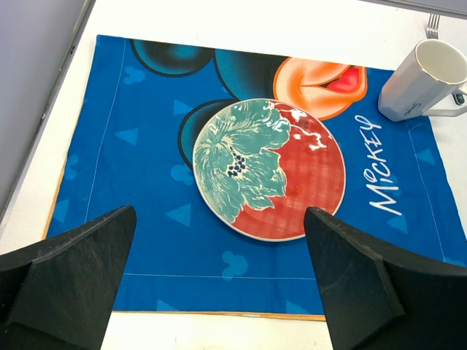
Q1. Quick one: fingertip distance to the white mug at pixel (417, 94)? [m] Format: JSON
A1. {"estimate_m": 0.408}

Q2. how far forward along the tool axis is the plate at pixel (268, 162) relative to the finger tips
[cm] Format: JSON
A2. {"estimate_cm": 20.1}

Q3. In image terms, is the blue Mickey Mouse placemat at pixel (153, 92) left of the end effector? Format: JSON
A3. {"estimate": true}

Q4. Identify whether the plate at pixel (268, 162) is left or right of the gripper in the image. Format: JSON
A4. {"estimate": "right"}

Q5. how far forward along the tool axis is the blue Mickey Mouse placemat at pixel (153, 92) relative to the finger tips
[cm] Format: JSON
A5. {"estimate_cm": 30.7}

